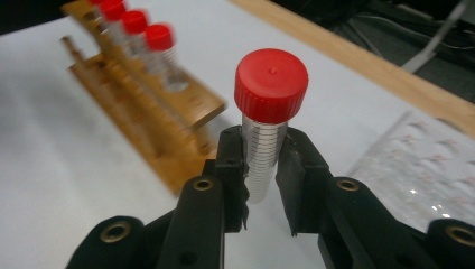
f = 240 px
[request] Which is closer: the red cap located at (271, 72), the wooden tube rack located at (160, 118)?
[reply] The red cap
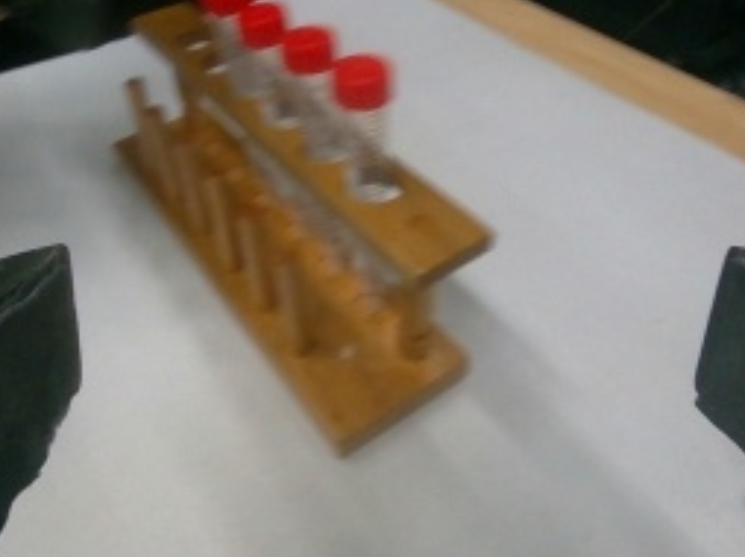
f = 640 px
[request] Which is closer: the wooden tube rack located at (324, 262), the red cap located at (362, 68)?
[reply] The red cap
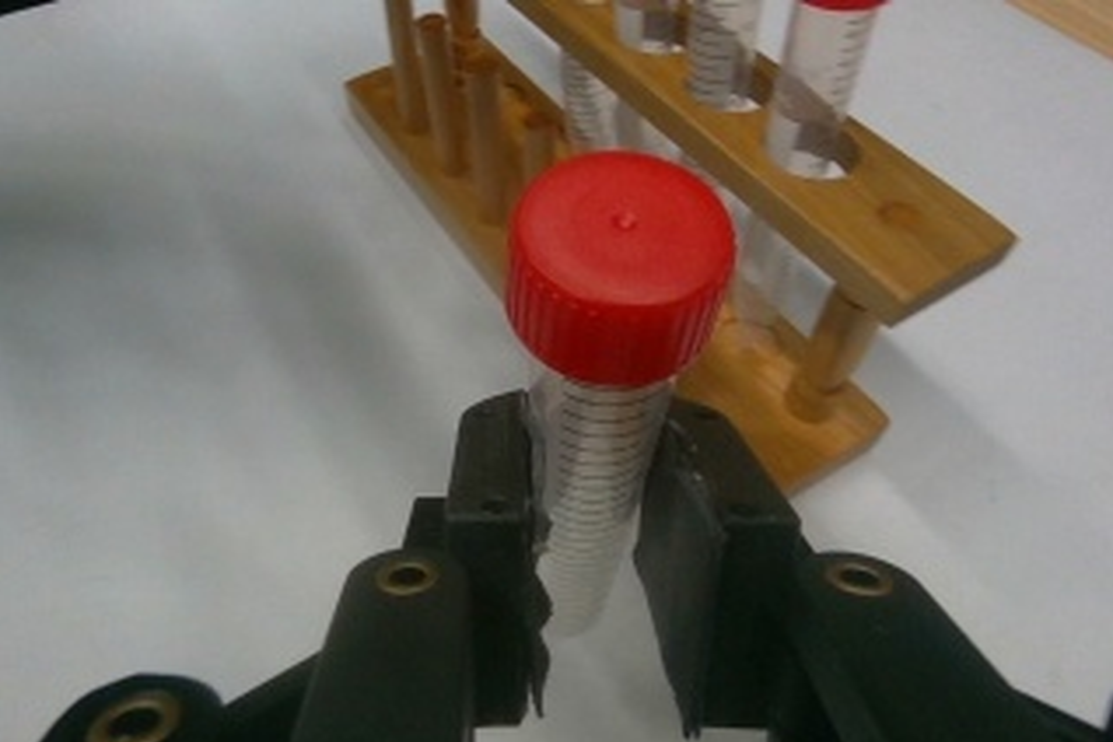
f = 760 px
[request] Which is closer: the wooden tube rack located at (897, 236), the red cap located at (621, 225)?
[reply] The red cap
